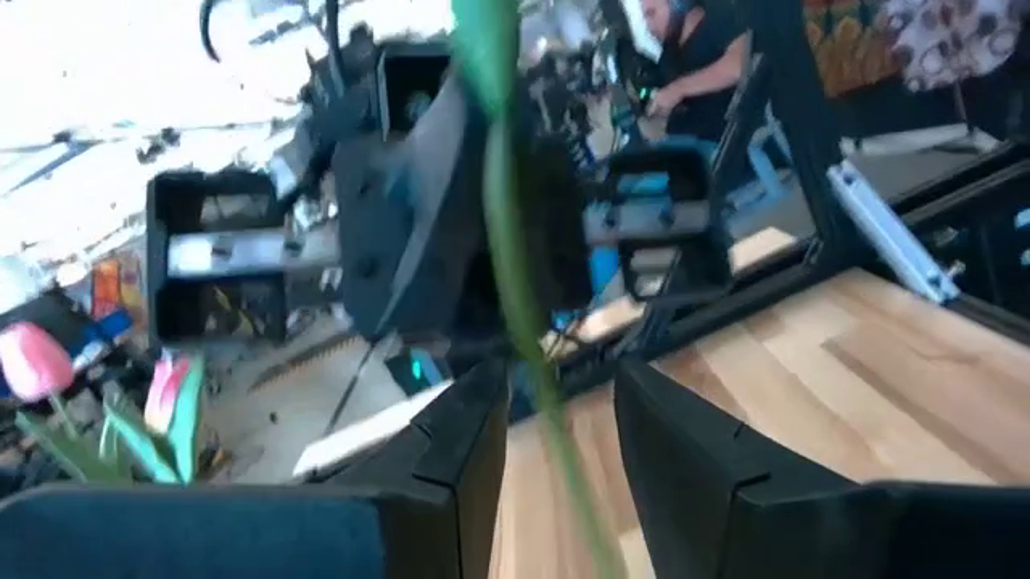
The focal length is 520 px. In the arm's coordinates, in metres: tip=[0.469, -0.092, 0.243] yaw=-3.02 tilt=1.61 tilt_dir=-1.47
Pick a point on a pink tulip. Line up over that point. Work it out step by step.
Pink tulip: at (34, 356)
Going straight down, the gripper lands: below the picture
Error right in the picture ≈ -0.327 m
Error up in the picture ≈ 0.207 m
Picture right, in the arm's axes = (cos(yaw), sin(yaw)) = (cos(-3.02), sin(-3.02)) = (-0.993, -0.121)
Picture up, in the arm's axes = (-sin(yaw), cos(yaw)) = (0.121, -0.993)
Move = error right × picture right + error up × picture up = -0.327 × (-0.993, -0.121) + 0.207 × (0.121, -0.993) = (0.350, -0.166) m
Goal = tip + move = (0.469, -0.092) + (0.350, -0.166) = (0.819, -0.258) m
Length of the move = √(0.350² + (-0.166)²) = 0.387 m
Lined up before moving (within 0.02 m)? 0.387 ≥ 0.02, so no
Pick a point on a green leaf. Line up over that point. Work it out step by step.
Green leaf: at (70, 449)
Going straight down, the gripper lands: below the picture
Error right in the picture ≈ -0.321 m
Error up in the picture ≈ 0.177 m
Picture right, in the arm's axes = (cos(yaw), sin(yaw)) = (cos(-3.02), sin(-3.02)) = (-0.993, -0.121)
Picture up, in the arm's axes = (-sin(yaw), cos(yaw)) = (0.121, -0.993)
Move = error right × picture right + error up × picture up = -0.321 × (-0.993, -0.121) + 0.177 × (0.121, -0.993) = (0.340, -0.137) m
Goal = tip + move = (0.469, -0.092) + (0.340, -0.137) = (0.809, -0.229) m
Length of the move = √(0.340² + (-0.137)²) = 0.367 m
Lined up before moving (within 0.02 m)? 0.367 ≥ 0.02, so no
